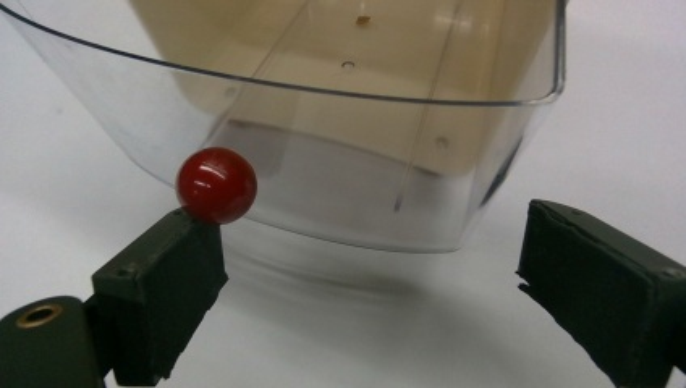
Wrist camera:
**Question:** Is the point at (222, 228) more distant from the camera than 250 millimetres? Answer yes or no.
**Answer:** no

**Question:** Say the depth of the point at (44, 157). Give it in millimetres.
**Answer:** approximately 176 millimetres

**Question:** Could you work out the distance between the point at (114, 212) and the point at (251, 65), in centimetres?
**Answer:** approximately 10.0 centimetres

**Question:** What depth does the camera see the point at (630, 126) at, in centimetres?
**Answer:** approximately 16.1 centimetres

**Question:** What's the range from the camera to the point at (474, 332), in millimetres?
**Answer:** approximately 122 millimetres

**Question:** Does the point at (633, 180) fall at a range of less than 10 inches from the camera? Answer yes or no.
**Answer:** yes

